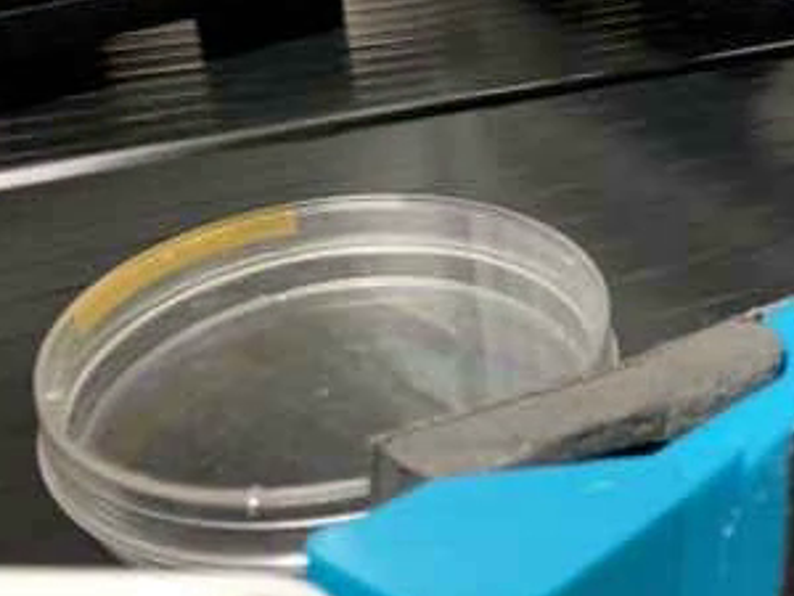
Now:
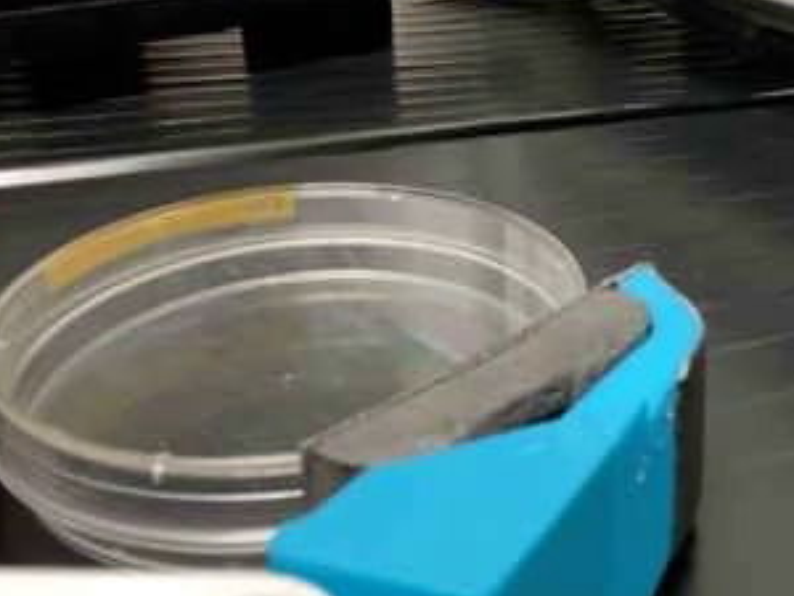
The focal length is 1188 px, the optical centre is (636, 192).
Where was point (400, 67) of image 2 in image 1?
[354, 47]
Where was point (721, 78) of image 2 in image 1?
[663, 41]
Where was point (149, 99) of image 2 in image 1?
[106, 94]
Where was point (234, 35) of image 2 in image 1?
[188, 25]
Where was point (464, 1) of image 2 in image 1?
out of view
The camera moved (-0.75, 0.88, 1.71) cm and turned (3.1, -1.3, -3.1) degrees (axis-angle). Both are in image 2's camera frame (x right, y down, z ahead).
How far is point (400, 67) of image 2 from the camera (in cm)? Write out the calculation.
In image 1: (354, 47)
Lens distortion: small
Without the rotation = (354, 47) rotated by (-3.1, 1.3, 3.1) degrees = (390, 98)
Disparity in y = 98 − 67 = 31 px
Pixels from centre = 98 − 192 = -94 px
Depth = (focal length × move down − pixels from centre × move ahead) ÷ disparity = (1188 × 0.88 − (-94) × 1.71) ÷ 31 = (1045.44 − (-160.74)) ÷ 31 = 1206.18 ÷ 31 = 38.9 cm
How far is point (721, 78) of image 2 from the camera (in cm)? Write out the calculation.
In image 1: (663, 41)
Lens distortion: small
Without the rotation = (663, 41) rotated by (-3.1, 1.3, 3.1) degrees = (696, 108)
Disparity in y = 108 − 78 = 30 px
Pixels from centre = 108 − 192 = -84 px
Depth = (focal length × move down − pixels from centre × move ahead) ÷ disparity = (1188 × 0.88 − (-84) × 1.71) ÷ 30 = (1045.44 − (-143.64)) ÷ 30 = 1189.08 ÷ 30 = 39.6 cm
